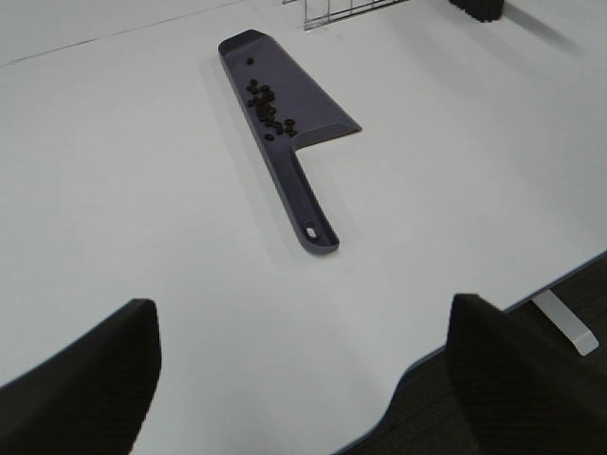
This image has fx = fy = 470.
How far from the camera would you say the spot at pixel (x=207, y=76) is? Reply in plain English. Relative to the camera, the spot at pixel (x=207, y=76) sits at a depth of 22.6 inches.
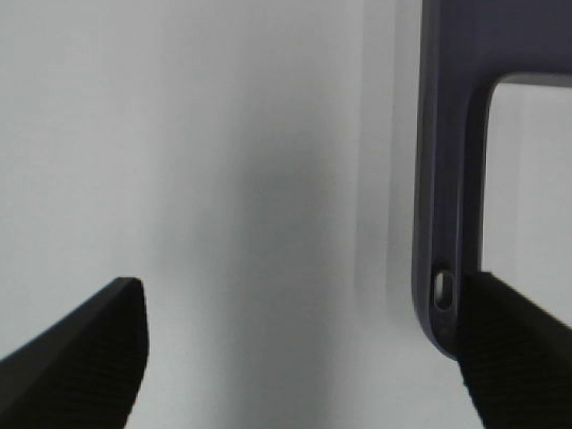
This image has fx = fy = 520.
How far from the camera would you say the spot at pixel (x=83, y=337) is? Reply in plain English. Relative to the camera, the spot at pixel (x=83, y=337) sits at a depth of 3.6 inches.
